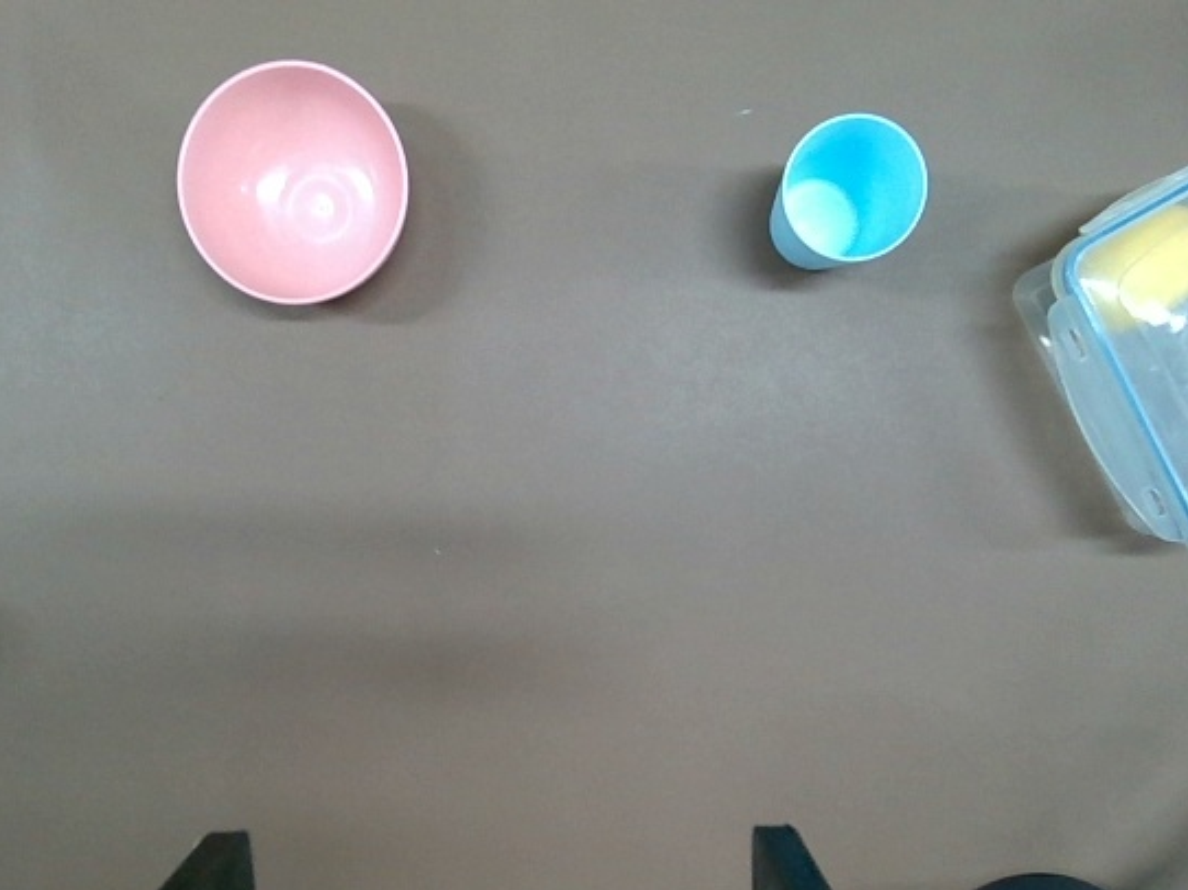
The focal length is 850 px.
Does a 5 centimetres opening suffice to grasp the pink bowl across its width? Nope.
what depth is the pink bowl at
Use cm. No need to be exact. 53 centimetres.
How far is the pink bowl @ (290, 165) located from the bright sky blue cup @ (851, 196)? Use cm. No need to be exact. 35 centimetres.
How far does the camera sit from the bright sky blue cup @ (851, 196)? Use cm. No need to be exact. 52 centimetres.
